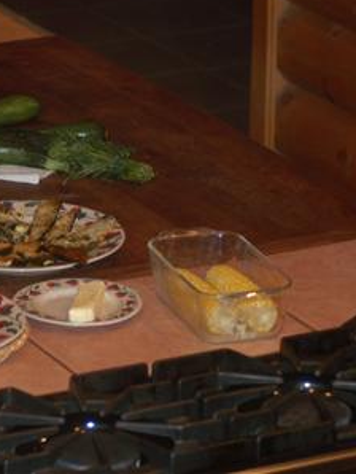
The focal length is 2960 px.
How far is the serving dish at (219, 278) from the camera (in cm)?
345.1
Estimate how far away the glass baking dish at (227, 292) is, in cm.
345.1
